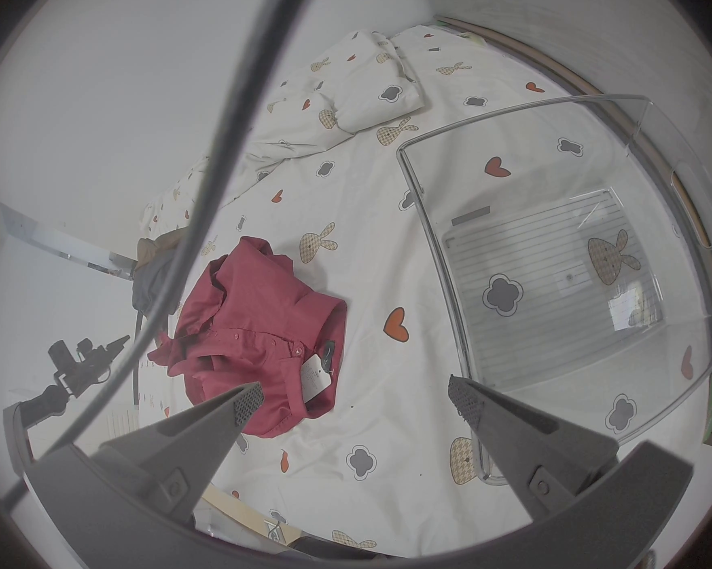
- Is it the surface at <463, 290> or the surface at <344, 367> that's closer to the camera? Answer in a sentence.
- From the camera's viewpoint, the closer of the surface at <463, 290> and the surface at <344, 367> is the surface at <463, 290>.
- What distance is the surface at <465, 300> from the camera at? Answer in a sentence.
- From the viewpoint of this photo, the surface at <465, 300> is 23.2 centimeters away.
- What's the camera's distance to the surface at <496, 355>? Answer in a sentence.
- Along the camera's viewing axis, the surface at <496, 355> is 20.0 centimeters out.
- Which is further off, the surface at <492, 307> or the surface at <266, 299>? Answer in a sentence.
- Of the surface at <492, 307> and the surface at <266, 299>, the more remote from the camera is the surface at <266, 299>.
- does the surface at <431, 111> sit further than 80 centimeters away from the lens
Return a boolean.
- False
